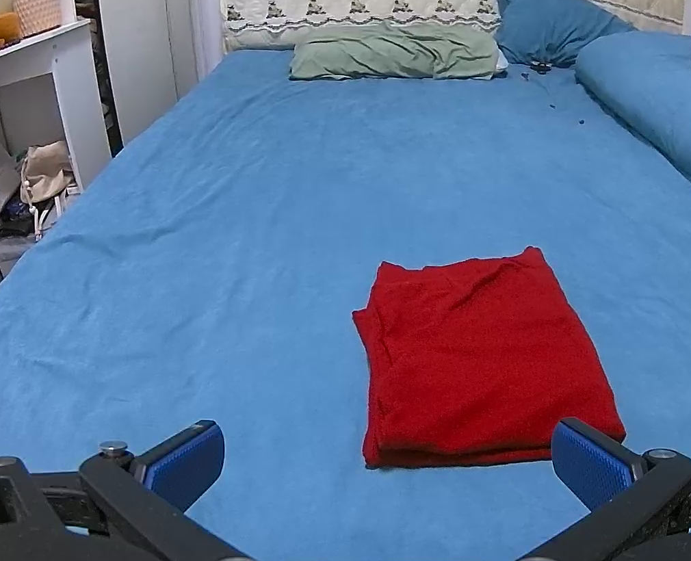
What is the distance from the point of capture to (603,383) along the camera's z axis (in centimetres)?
37.3

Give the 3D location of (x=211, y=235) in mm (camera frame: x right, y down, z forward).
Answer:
(-184, -63, 687)

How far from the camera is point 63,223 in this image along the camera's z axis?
2.305 feet

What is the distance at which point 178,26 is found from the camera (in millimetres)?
1701

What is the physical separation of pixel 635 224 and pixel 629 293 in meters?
0.197

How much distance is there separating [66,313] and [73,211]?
26.5 cm

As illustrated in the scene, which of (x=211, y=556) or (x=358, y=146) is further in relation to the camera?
(x=358, y=146)

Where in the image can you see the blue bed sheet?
[256,217]

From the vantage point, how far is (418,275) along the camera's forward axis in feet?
1.829

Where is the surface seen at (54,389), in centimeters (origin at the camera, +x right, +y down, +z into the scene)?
(-29.8, 10.6, 45.2)

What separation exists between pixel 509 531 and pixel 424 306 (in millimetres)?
239

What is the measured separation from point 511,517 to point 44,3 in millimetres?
1284

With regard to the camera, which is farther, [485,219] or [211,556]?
[485,219]

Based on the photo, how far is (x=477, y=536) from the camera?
0.322 meters

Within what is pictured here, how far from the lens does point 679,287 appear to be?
0.544 m

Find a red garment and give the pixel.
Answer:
[481,364]

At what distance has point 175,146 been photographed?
0.959 m

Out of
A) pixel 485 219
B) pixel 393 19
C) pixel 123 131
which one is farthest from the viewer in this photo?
pixel 393 19

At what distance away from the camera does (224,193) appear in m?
0.795
